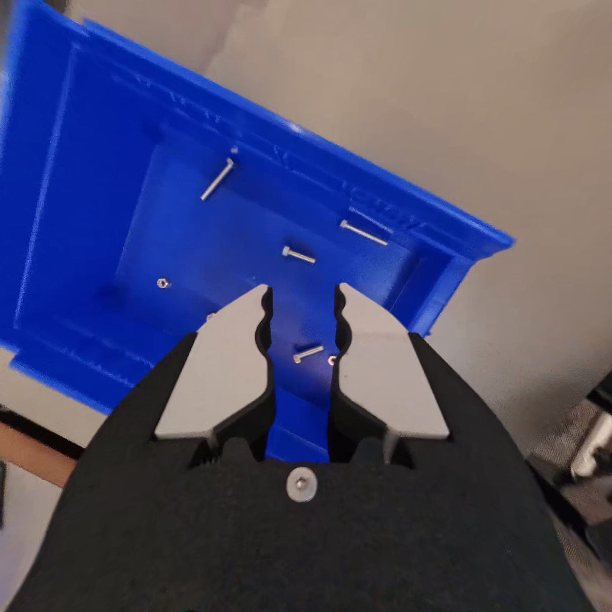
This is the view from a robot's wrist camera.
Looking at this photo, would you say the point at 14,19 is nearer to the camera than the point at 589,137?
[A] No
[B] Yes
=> [B] Yes
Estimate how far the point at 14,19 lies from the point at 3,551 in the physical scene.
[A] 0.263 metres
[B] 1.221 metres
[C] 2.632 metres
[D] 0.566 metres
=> [D] 0.566 metres
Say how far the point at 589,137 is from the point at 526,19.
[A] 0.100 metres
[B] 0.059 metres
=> [A] 0.100 metres
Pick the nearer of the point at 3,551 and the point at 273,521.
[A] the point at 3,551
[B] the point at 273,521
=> [B] the point at 273,521
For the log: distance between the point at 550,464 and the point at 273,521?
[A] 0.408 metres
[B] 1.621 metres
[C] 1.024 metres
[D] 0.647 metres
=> [B] 1.621 metres
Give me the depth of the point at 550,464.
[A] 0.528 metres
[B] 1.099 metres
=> [B] 1.099 metres
